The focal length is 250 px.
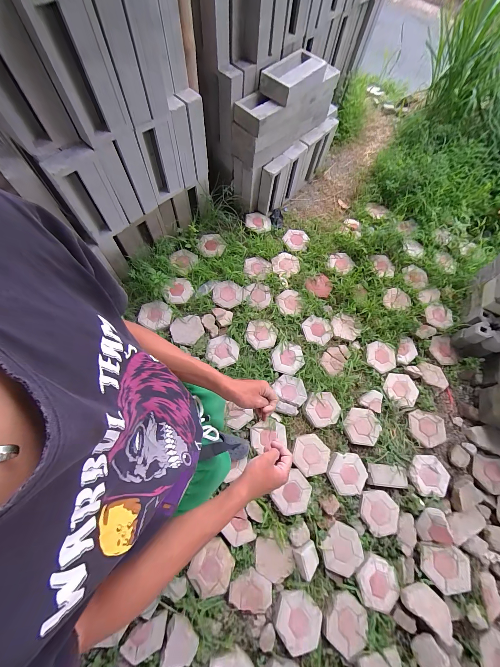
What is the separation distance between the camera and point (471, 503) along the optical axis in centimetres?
125.5

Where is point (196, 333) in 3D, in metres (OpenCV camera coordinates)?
(-0.331, -0.001, 1.551)

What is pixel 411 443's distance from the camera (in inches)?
54.54

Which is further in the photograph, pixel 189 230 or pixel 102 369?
pixel 189 230

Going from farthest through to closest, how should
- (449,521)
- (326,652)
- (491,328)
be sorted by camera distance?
(491,328) → (449,521) → (326,652)

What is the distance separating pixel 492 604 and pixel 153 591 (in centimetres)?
174.0

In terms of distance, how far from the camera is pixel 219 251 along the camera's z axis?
5.619ft

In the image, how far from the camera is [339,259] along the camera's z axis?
1788mm

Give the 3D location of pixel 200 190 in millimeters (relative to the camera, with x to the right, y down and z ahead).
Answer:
(-302, -879, 1535)

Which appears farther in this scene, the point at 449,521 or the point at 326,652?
the point at 449,521

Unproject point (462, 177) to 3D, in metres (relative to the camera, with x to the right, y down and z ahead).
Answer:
(1.627, -1.190, 1.903)

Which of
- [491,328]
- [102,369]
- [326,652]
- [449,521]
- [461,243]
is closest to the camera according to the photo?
[102,369]

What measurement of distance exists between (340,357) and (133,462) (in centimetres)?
146.1

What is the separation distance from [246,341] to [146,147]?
1089mm

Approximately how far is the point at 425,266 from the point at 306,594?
81.33 inches

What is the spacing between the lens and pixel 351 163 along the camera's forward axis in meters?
2.23

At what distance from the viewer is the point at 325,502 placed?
4.238ft

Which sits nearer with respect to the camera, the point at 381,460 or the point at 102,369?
the point at 102,369

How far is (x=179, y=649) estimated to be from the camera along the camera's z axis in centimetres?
104.6

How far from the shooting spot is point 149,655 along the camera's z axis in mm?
1044

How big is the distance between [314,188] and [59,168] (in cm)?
177.7

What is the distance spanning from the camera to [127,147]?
1070 millimetres

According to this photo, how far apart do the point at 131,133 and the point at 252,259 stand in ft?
3.06
